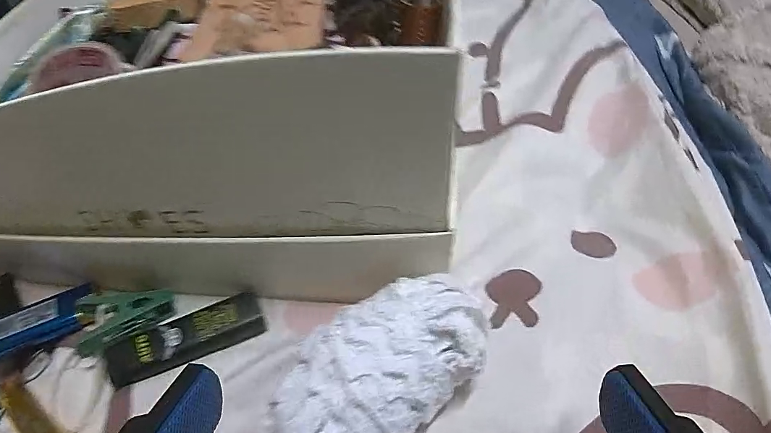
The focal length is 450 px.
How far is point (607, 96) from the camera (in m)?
0.263
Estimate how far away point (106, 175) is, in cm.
13.1
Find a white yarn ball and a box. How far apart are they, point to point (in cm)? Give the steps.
White yarn ball: pixel (374, 374), depth ~ 12.8 cm
Box: pixel (310, 158), depth ~ 13.0 cm
Offset in the image plane ~ 6.7 cm
Depth offset = 13.0 - 12.8 = 0.2 cm
Total distance = sqrt(offset in the image plane**2 + depth offset**2) = sqrt(6.7**2 + 0.2**2) = 6.7 cm
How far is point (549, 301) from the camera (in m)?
0.178
